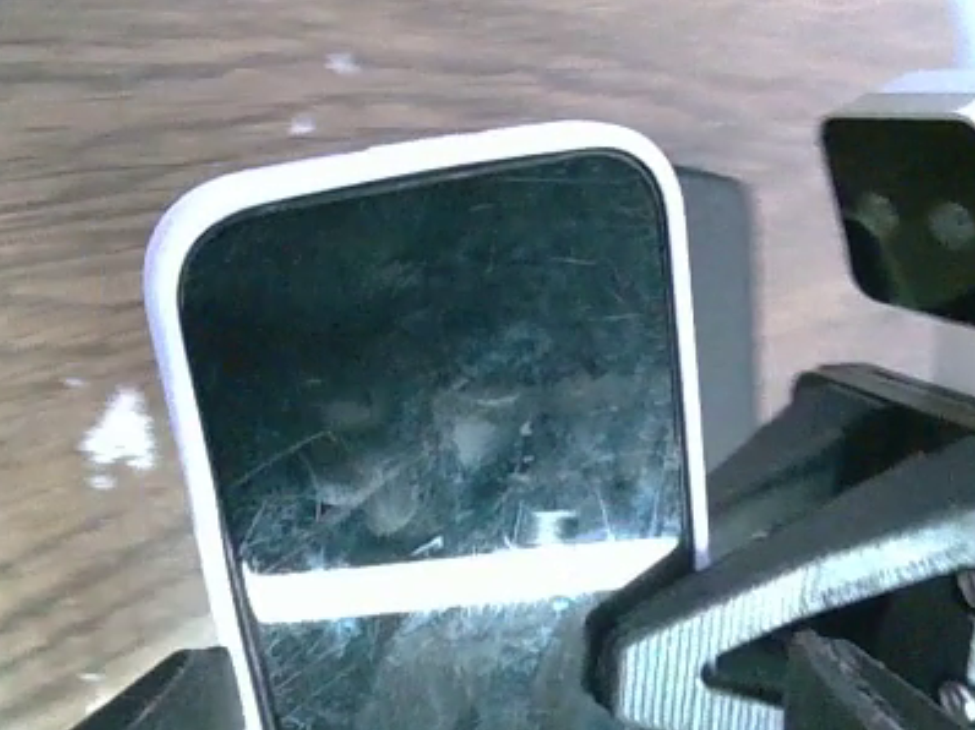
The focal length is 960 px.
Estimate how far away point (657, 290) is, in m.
0.14
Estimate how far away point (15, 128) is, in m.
0.19
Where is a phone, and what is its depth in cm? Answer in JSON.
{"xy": [425, 344], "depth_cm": 13.0}
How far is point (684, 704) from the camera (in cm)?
14.8
